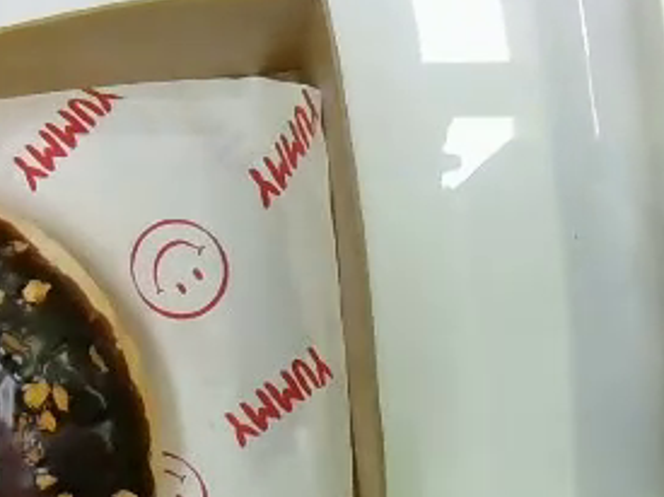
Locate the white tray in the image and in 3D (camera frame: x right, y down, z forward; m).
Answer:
(575, 278), at (0.042, 0.004, 0.147)

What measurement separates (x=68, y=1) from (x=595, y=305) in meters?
0.10

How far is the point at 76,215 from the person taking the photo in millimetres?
150

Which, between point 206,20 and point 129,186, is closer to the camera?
point 206,20

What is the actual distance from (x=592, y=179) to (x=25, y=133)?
0.322 feet

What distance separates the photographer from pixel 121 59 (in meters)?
0.14

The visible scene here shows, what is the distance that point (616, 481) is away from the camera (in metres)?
0.15

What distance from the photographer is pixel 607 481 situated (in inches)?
5.98

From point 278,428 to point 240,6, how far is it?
2.96 inches

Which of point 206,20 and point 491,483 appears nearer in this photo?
point 206,20

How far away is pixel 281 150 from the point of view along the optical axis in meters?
0.15

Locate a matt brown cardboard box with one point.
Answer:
(22, 88)

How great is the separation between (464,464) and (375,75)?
7.1cm

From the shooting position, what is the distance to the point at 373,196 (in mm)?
147

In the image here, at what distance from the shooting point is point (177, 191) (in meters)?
0.15

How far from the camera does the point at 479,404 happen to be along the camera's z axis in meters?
0.15

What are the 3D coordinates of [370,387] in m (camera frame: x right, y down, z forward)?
(0.006, 0.022, 0.136)

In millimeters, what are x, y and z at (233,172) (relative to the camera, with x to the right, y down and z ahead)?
(-17, -13, 147)
